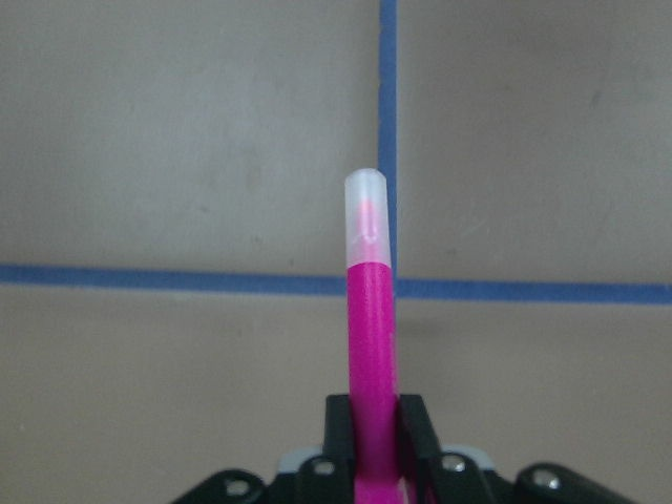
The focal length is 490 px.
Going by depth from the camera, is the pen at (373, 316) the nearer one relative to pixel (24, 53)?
yes
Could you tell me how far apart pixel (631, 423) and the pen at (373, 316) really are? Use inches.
5.6 in
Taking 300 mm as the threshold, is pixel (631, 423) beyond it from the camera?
no
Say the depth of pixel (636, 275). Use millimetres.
235 mm
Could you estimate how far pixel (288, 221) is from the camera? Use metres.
0.245 m
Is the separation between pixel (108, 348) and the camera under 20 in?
yes
